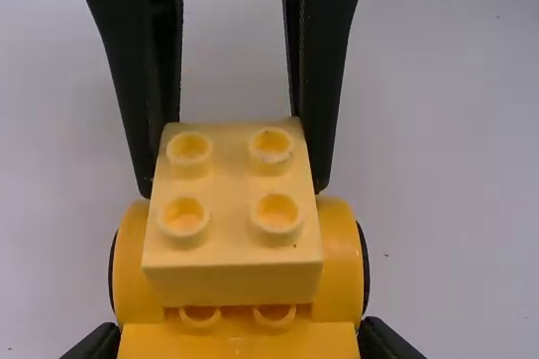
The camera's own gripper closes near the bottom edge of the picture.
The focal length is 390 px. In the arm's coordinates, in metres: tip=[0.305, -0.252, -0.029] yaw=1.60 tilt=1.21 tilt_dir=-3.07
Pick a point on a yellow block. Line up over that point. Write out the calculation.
Yellow block: pixel (234, 238)
Spot straight below the gripper: (239, 343)
Offset right in the image ≈ 0.003 m
Offset up in the image ≈ 0.004 m
Image right, in the arm's axes = (cos(yaw), sin(yaw)) = (cos(1.60), sin(1.60)) = (-0.029, 1.000)
Image up, in the arm's axes = (-sin(yaw), cos(yaw)) = (-1.000, -0.029)
Move = offset right × image right + offset up × image up = 0.003 × (-0.029, 1.000) + 0.004 × (-1.000, -0.029) = (-0.004, 0.003) m
Goal = tip + move = (0.305, -0.252) + (-0.004, 0.003) = (0.301, -0.249) m
Length of the move = √((-0.004)² + 0.003²) = 0.005 m
Already lined up (within 0.02 m)? 0.005 < 0.02, so yes
